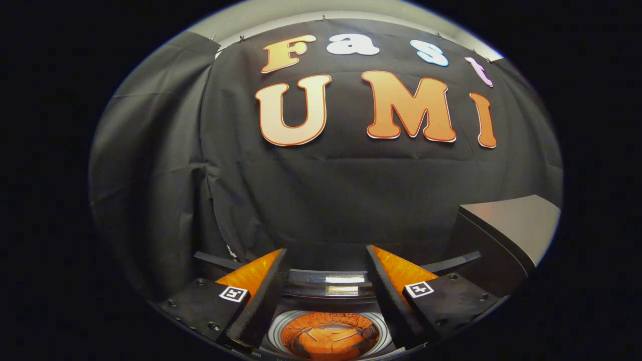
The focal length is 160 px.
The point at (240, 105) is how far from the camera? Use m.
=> Approximately 0.602m
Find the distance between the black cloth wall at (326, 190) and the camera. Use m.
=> Approximately 0.615m
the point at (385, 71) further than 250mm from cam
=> Yes
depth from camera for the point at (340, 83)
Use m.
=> Approximately 0.500m
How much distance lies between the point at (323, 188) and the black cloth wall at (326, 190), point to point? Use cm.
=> Approximately 1.4cm
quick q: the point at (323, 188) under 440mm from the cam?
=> No
